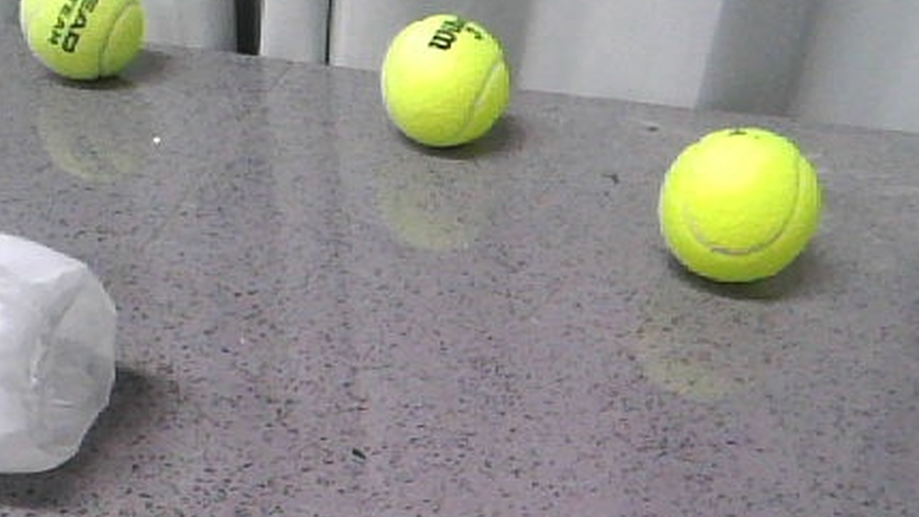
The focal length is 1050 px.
### For a two-finger grasp, how wide is the Wilson tennis ball located at (445,73) (millimeters)? Write numbers in words.
sixty-six millimetres

### So how far away from us is the Wilson tennis ball located at (445,73) in this picture (millimeters)? Write numbers in words.
five hundred thirty-six millimetres

